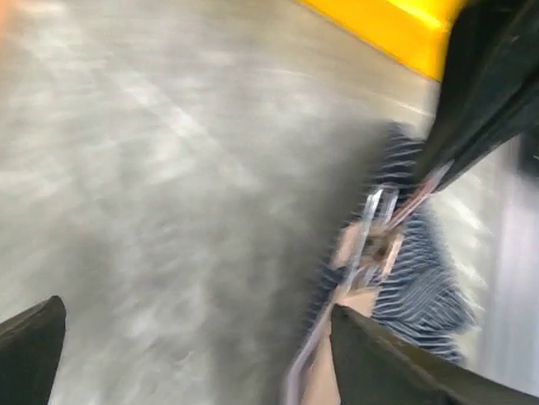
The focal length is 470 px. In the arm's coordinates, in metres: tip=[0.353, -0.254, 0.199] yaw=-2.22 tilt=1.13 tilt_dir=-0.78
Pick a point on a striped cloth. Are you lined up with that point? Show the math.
Striped cloth: at (422, 305)
Going straight down, the gripper lands at: (134, 341)
Error right in the image ≈ 0.236 m
Error up in the image ≈ 0.036 m
Image right, in the arm's axes = (cos(yaw), sin(yaw)) = (cos(-2.22), sin(-2.22)) = (-0.605, -0.797)
Image up, in the arm's axes = (-sin(yaw), cos(yaw)) = (0.797, -0.605)
Move = error right × image right + error up × image up = 0.236 × (-0.605, -0.797) + 0.036 × (0.797, -0.605) = (-0.114, -0.210) m
New position = tip + move = (0.353, -0.254) + (-0.114, -0.210) = (0.239, -0.464) m
Distance to move = √((-0.114)² + (-0.210)²) = 0.239 m
Lined up (within 0.02 m)? 0.239 ≥ 0.02, so no
